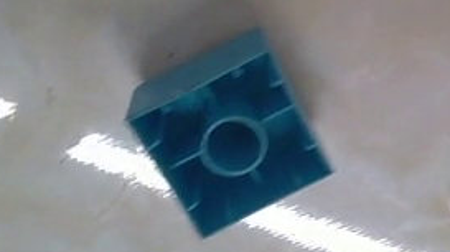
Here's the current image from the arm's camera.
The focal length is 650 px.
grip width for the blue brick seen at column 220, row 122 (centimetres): 3.0
